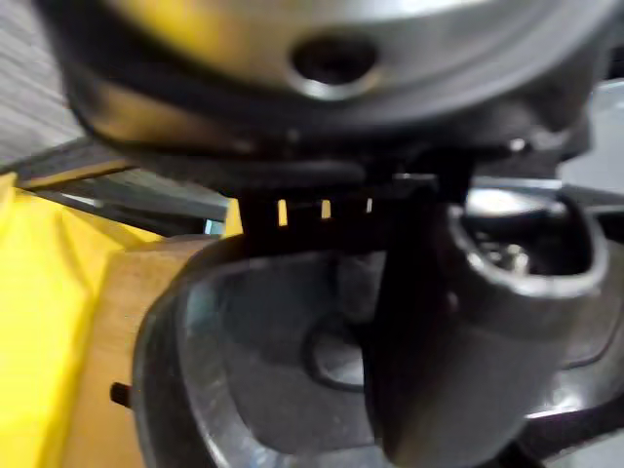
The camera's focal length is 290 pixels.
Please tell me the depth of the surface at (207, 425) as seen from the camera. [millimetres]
102
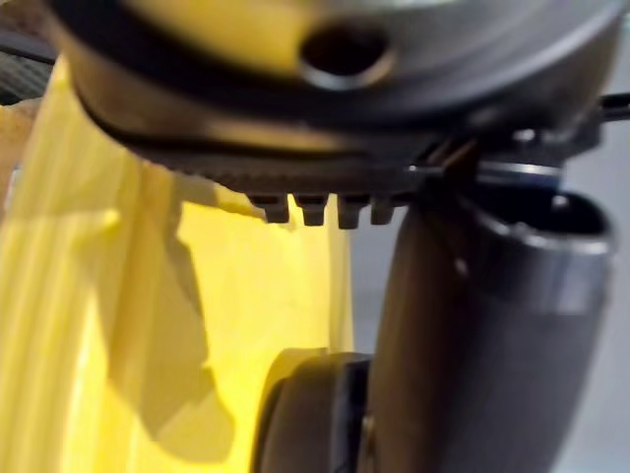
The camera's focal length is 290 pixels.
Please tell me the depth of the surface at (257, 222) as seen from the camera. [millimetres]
192
